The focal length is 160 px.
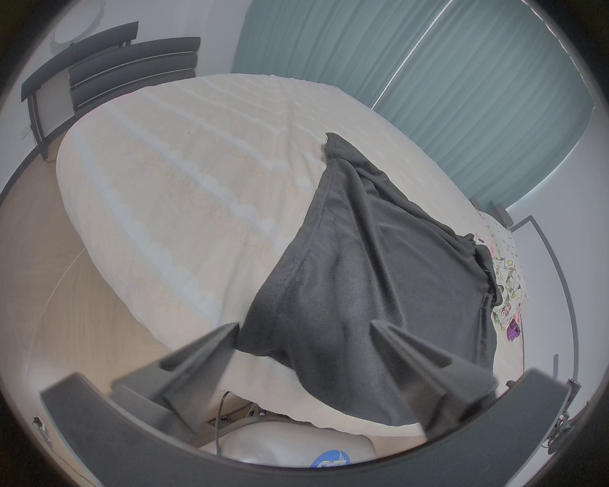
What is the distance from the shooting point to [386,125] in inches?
28.76

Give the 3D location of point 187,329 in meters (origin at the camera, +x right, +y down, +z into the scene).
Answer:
(-0.078, 0.058, 0.089)

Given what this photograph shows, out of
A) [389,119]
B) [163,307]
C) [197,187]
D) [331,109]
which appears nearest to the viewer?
[163,307]

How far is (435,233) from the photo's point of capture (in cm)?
25.7

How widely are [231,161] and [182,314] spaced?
157 millimetres

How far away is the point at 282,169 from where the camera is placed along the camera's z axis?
0.596 feet

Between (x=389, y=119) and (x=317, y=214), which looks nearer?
(x=317, y=214)

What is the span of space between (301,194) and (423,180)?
1.669 feet

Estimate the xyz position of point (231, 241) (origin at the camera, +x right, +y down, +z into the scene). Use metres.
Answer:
(-0.057, -0.001, 0.123)

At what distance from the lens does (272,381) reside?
92 mm

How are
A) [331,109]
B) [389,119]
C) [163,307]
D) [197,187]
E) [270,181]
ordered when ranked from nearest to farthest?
[163,307], [197,187], [270,181], [331,109], [389,119]

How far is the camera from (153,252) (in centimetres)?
9.6

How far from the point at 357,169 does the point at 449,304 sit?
0.25m

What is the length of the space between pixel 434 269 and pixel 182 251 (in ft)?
1.01

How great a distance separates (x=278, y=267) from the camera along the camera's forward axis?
123 mm

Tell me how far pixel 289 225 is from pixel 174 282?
10.3 centimetres

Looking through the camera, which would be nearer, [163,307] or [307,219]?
[163,307]

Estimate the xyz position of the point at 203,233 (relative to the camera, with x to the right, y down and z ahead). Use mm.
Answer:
(-78, -8, 117)

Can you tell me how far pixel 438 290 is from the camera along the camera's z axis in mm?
191

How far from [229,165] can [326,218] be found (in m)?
0.12

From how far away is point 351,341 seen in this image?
0.375ft

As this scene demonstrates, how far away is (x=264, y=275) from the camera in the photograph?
11.9 centimetres

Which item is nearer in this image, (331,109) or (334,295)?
(334,295)
